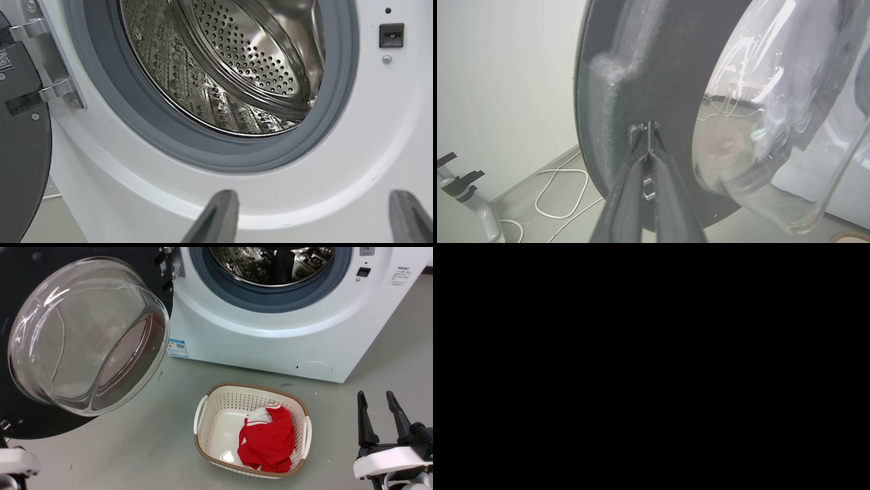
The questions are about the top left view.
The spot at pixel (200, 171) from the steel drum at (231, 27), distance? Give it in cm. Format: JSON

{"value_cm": 36.6}

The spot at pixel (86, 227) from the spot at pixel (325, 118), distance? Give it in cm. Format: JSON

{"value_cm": 47.1}

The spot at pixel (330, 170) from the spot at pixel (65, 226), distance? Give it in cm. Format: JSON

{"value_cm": 85.7}

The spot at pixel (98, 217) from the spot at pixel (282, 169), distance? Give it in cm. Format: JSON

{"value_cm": 34.2}

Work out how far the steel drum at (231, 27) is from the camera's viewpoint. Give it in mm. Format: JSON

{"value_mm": 800}

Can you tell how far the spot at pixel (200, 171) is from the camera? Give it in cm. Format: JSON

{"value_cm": 53.7}

